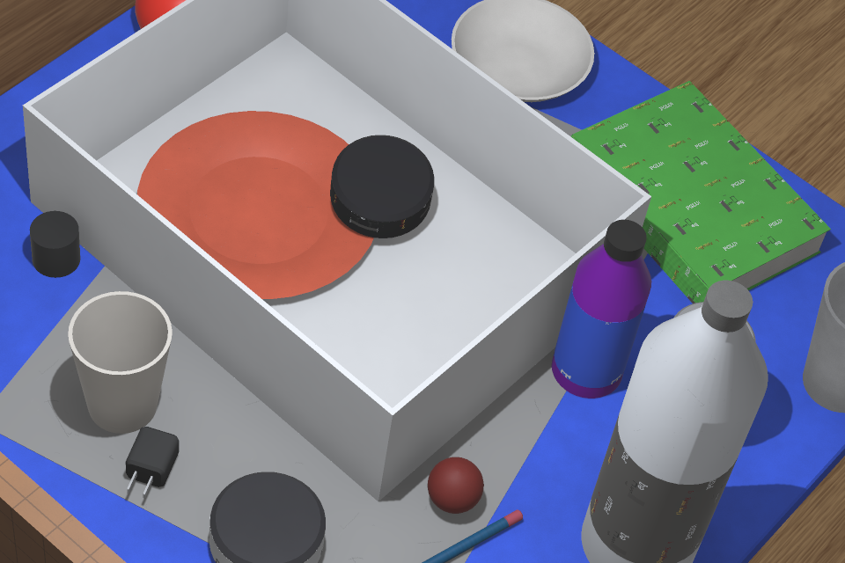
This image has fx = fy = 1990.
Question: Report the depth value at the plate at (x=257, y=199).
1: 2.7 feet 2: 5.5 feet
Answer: 2

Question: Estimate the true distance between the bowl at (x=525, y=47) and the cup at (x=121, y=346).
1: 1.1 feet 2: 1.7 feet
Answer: 2

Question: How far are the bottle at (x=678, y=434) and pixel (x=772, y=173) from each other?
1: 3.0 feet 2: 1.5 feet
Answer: 2

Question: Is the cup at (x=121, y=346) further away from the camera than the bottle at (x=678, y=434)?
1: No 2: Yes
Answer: 2

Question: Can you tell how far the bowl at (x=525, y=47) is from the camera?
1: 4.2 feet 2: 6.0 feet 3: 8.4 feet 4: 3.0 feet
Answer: 2

